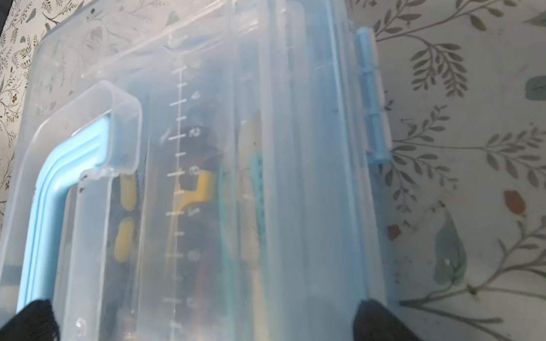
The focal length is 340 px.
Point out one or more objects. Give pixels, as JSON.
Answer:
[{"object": "tool kit", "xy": [313, 147]}, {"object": "moulded ruler scale", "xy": [180, 168]}]

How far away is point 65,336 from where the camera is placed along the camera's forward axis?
0.130m

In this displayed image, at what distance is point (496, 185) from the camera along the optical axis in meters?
0.173

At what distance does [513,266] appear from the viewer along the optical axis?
167 millimetres

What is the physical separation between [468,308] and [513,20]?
0.125 metres

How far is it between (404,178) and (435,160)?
16mm

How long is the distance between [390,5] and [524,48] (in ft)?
0.216

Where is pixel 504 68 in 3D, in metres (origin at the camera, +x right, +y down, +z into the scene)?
(0.105, -0.046, 0.177)

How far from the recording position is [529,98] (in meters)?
0.172

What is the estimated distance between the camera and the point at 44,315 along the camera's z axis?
0.081m

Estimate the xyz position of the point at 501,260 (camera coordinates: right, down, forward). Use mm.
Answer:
(93, 34, 169)

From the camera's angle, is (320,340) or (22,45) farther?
(22,45)

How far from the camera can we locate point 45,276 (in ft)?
0.428

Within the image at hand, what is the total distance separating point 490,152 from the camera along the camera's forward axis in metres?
0.176

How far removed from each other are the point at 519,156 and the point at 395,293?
79mm

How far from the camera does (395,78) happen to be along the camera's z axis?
7.79 inches
